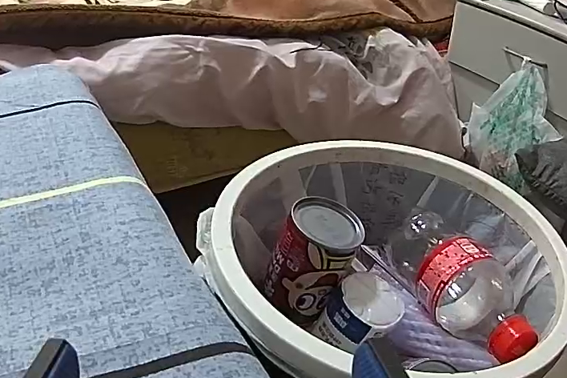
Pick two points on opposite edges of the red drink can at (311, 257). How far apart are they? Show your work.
Physical size ≈ 4.7 cm
Opposite edges: (278, 243), (346, 273)
Size in pixels = sqrt((346 - 278)^2 + (273 - 243)^2) = 74 px
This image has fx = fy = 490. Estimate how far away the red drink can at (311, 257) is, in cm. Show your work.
Distance = focal length * physical size / size in pixels = 490 * 4.7 / 74 = 31.1 cm
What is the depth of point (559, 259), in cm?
26.1
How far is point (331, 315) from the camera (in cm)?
30.5
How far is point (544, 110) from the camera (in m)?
0.72
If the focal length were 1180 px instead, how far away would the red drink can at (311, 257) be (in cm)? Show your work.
Distance = focal length * physical size / size in pixels = 1180 * 4.7 / 74 = 74.9 cm
